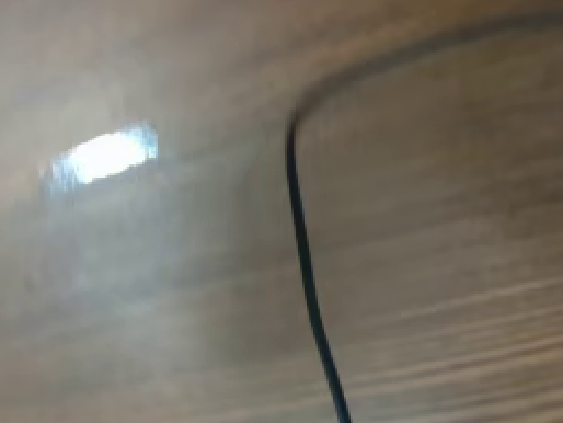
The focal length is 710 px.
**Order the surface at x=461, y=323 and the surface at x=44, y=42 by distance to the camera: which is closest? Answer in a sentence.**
From the camera's viewpoint, the closer of the surface at x=461, y=323 and the surface at x=44, y=42 is the surface at x=461, y=323.

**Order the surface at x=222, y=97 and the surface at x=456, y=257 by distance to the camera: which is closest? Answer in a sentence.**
From the camera's viewpoint, the closer of the surface at x=222, y=97 and the surface at x=456, y=257 is the surface at x=456, y=257.

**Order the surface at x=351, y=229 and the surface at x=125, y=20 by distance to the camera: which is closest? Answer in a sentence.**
From the camera's viewpoint, the closer of the surface at x=351, y=229 and the surface at x=125, y=20 is the surface at x=351, y=229.

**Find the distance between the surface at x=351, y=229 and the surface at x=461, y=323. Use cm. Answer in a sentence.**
The distance separating the surface at x=351, y=229 and the surface at x=461, y=323 is roughly 6.7 cm.

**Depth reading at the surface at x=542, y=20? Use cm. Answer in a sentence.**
Measured from the camera, the surface at x=542, y=20 is 29.9 cm away.

